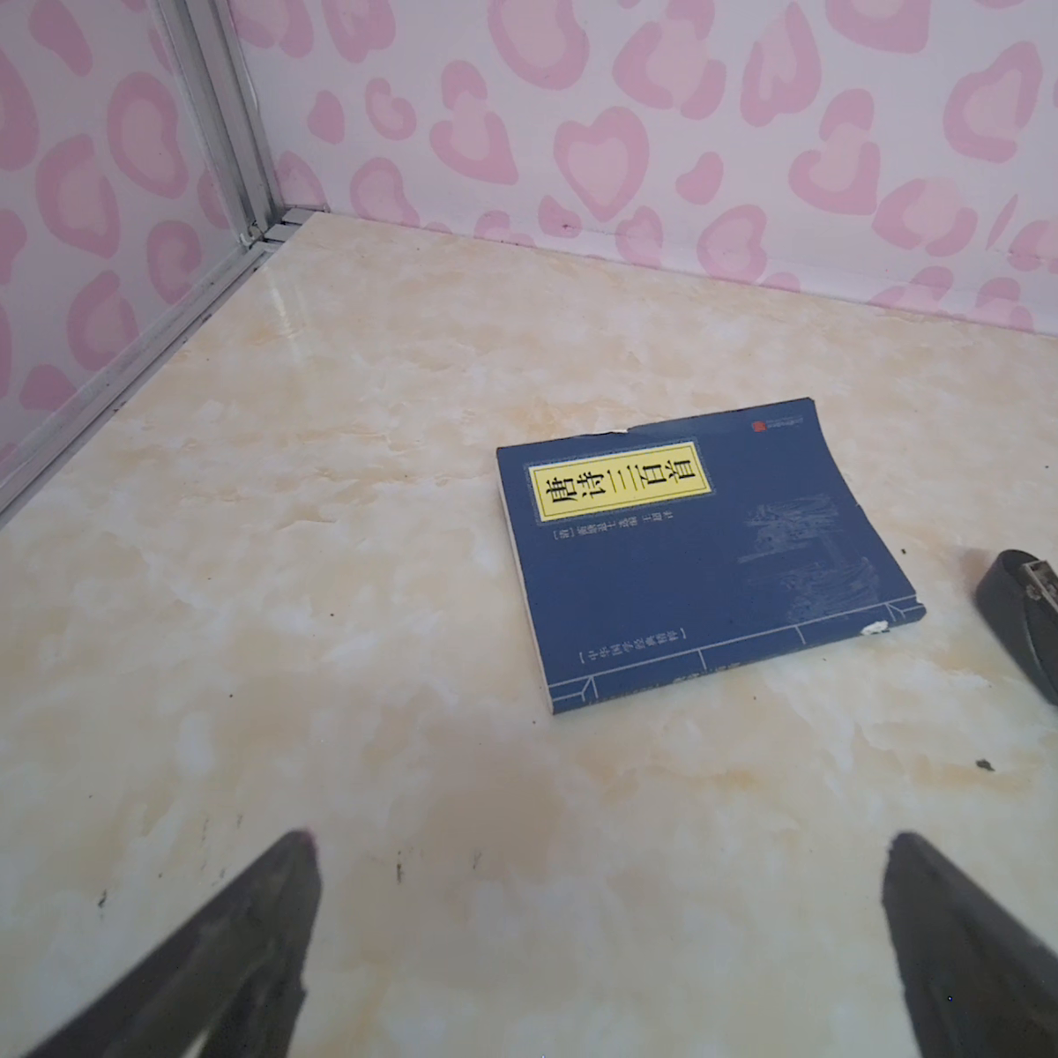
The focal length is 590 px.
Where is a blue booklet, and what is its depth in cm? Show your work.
Position in the image: (702, 553)
Opposite edges: (678, 420), (739, 664)
Apparent size = √((739 − 678)² + (664 − 420)²) = 252 px
True size ≈ 12.7 cm
Distance from the camera = focal length × true size / apparent size = 590 × 12.7 / 252 = 29.7 cm
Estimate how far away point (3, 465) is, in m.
0.358
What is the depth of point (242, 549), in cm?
28.2
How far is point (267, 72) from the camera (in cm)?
45.4
